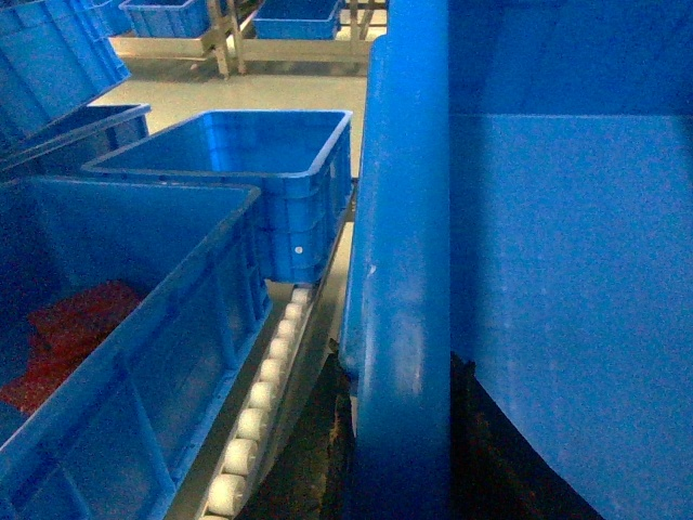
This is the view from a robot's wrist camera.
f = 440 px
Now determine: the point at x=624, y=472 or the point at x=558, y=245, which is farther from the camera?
The point at x=558, y=245.

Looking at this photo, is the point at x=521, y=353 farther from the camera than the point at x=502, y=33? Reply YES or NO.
NO.

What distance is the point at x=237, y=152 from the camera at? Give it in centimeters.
93.6 cm.

